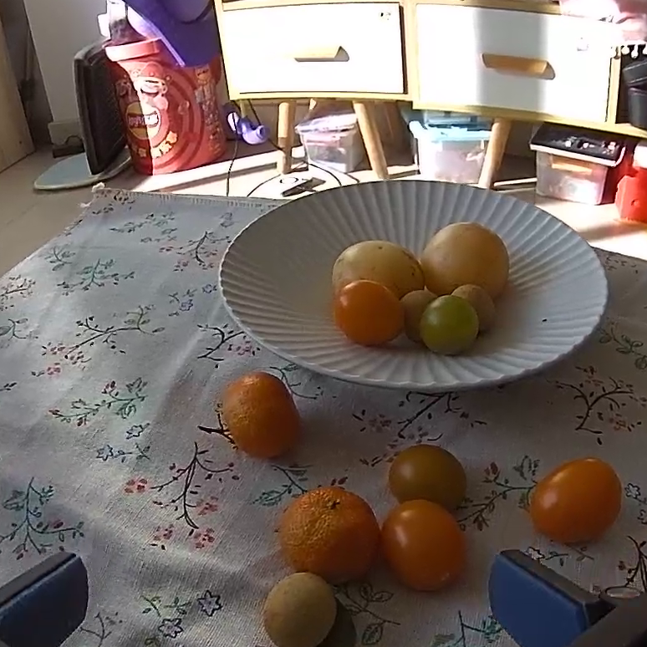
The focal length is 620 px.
(1) If two balls were rolled at equal speed straight from the camera, one to the tan fruit seen at (462, 253) and one to the orange fruit seen at (328, 529), which object would be hit first, the orange fruit seen at (328, 529) or the tan fruit seen at (462, 253)?
Solution: The orange fruit
(2) Scanning the photo from its right edge to its left, does the centre come after or before the tan fruit seen at (462, 253)?
Solution: After
(3) Would pushing the orange fruit seen at (328, 529) toward the green fruit seen at (449, 325) send it rightward in this image?
Solution: Yes
(4) Would shifting the tan fruit seen at (462, 253) a little to the left in the picture bring it closer to the yellow-green fruit seen at (300, 604) there?
Solution: Yes
